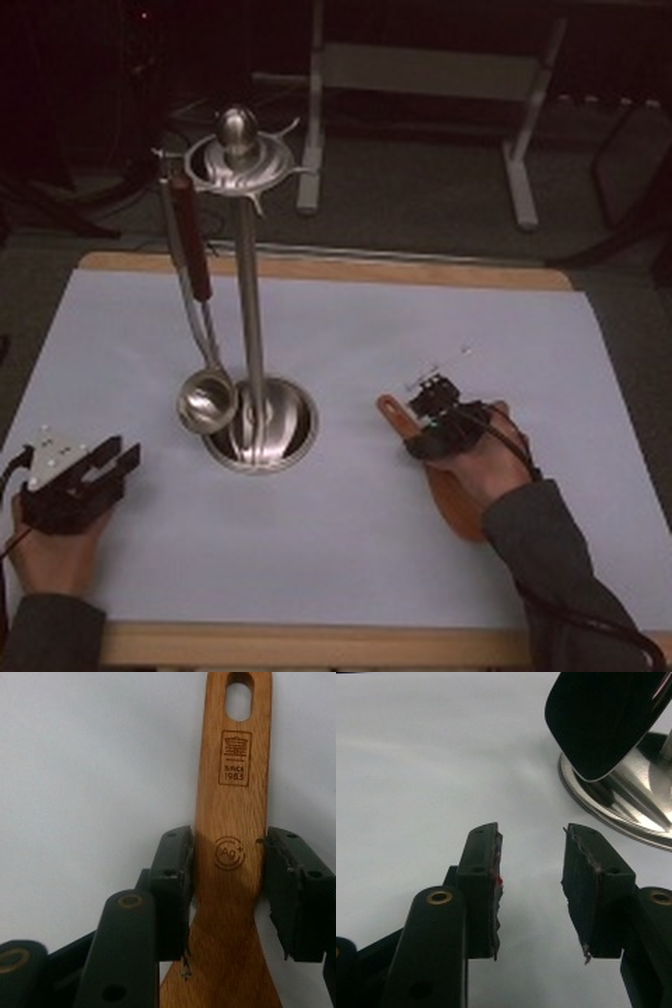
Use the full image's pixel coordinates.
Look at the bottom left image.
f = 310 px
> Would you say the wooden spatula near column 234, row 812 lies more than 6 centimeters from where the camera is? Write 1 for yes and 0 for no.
1
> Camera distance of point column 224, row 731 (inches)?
3.6 inches.
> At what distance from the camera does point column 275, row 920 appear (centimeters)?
8.3 centimeters.
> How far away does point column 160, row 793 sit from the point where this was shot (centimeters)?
11.5 centimeters.
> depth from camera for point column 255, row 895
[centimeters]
8.8 centimeters.
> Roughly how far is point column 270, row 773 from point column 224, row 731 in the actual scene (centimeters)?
3.1 centimeters.
